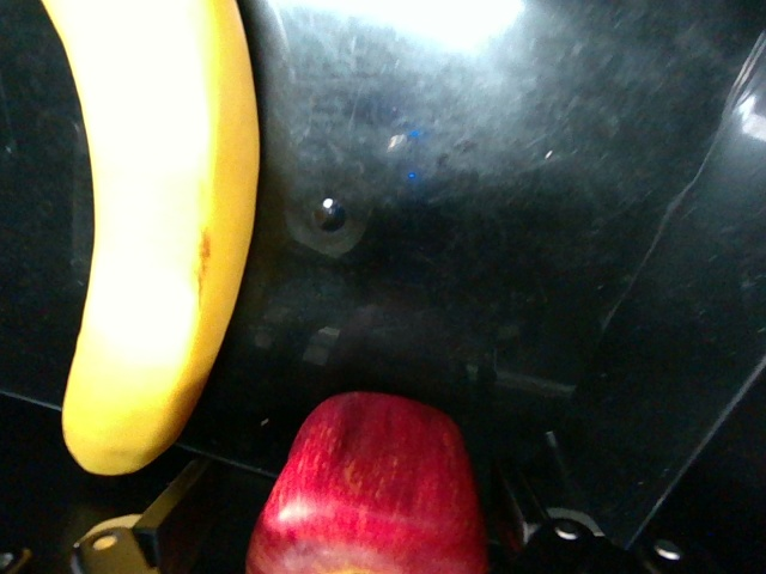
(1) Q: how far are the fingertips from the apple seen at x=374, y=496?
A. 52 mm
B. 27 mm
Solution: A.
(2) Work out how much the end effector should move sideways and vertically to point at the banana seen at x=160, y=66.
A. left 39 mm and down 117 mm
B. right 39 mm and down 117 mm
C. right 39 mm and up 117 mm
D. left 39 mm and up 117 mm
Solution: D.
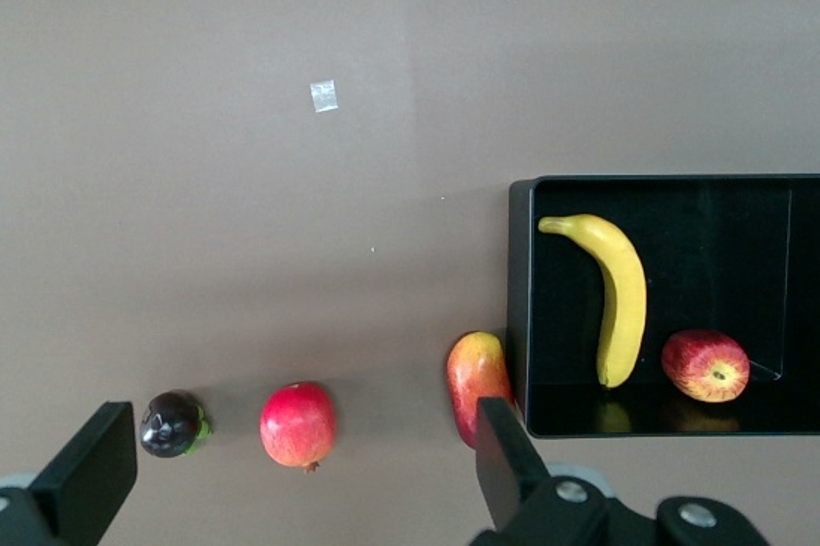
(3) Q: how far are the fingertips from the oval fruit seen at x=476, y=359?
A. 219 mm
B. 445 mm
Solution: B.
